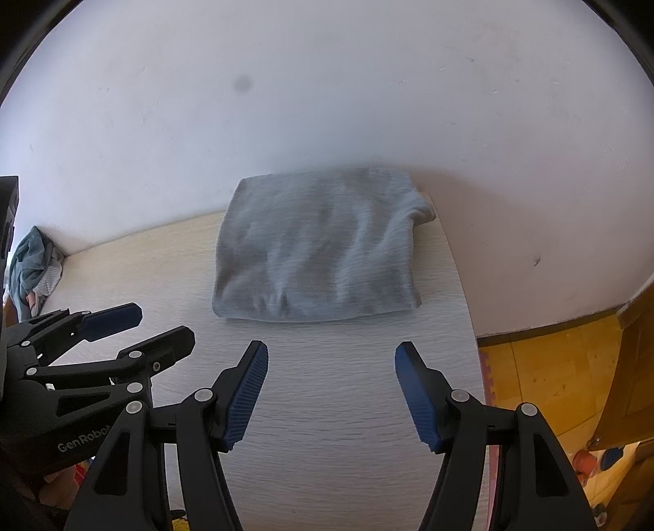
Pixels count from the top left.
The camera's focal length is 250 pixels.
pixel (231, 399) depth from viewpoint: 69 mm
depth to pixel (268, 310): 230 mm
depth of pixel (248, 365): 87 mm
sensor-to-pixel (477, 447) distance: 46 mm
